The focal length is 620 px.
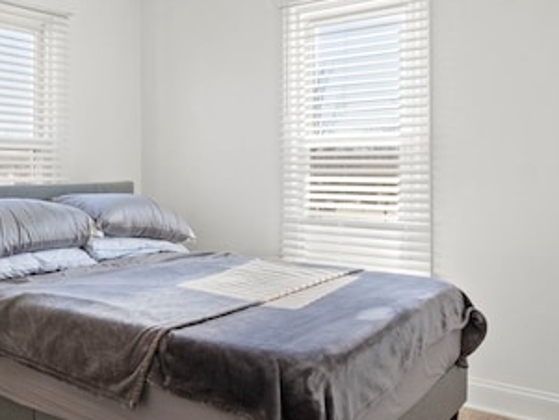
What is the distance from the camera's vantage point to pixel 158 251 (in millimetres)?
3508

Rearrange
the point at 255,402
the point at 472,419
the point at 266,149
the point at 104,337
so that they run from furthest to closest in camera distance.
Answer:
the point at 266,149
the point at 472,419
the point at 104,337
the point at 255,402

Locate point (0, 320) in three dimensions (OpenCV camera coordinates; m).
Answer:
(-1.07, 0.43, 2.27)

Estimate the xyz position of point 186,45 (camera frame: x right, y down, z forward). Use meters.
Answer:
(-0.66, -1.17, 4.32)

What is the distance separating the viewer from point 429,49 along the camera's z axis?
11.3 feet

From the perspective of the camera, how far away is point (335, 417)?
169cm

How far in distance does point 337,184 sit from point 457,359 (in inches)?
51.7

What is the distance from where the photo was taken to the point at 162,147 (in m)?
4.48

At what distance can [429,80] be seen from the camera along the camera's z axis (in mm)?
3447

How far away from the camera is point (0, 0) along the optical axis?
3455 millimetres

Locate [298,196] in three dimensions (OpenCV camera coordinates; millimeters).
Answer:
(101, -89, 3928)

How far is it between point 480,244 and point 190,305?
1759mm

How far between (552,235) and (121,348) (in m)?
2.21

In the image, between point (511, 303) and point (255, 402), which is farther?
point (511, 303)

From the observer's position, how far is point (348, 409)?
1778 mm

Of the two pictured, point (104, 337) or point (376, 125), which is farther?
point (376, 125)

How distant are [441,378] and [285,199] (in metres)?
1.65

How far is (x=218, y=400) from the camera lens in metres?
1.74

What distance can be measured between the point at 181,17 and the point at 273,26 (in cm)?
79

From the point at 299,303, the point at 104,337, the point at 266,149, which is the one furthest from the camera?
the point at 266,149

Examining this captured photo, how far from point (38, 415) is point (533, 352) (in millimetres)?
2353

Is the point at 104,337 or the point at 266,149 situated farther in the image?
the point at 266,149

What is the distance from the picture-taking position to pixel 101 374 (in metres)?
1.95
